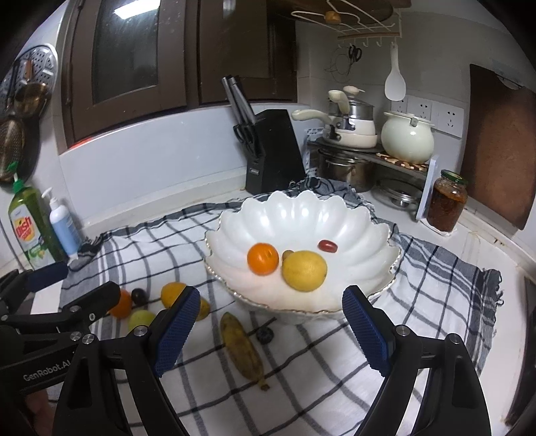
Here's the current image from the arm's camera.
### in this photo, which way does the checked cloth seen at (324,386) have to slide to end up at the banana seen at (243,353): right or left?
left

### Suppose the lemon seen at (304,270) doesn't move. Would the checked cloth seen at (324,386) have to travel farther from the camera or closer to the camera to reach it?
farther

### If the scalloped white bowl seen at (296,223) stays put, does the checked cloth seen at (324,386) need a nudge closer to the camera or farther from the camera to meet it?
farther

